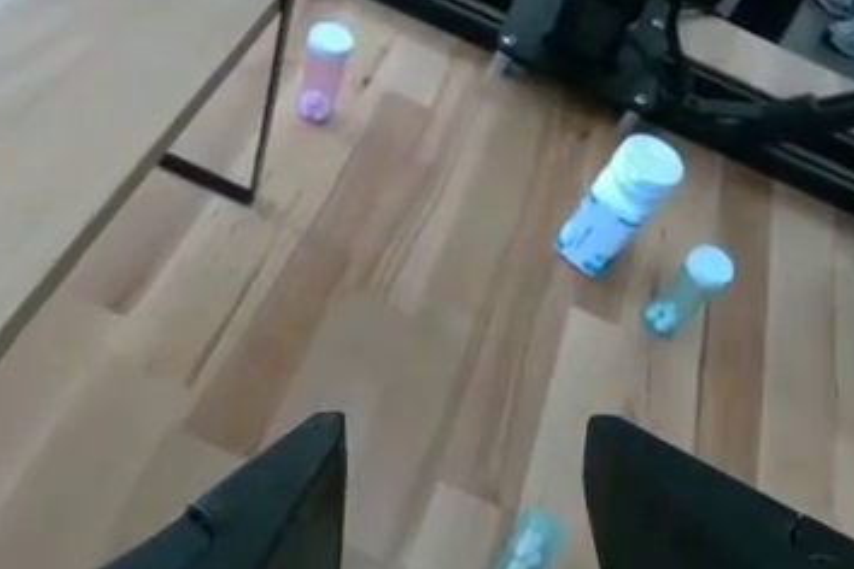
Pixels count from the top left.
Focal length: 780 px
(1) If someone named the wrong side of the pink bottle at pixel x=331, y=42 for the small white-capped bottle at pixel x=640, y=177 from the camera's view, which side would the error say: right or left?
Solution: Left
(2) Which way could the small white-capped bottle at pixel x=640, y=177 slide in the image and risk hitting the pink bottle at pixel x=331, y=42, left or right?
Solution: Left
